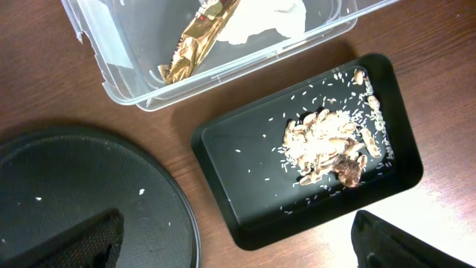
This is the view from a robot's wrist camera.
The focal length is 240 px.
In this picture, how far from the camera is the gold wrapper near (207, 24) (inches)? around 11.0 in
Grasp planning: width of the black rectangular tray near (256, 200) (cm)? around 18.8 cm
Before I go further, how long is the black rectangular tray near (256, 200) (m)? around 0.273 m
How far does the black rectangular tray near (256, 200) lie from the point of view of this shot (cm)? around 35.6 cm
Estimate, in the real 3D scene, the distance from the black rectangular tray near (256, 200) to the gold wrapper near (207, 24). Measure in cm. around 24.6 cm
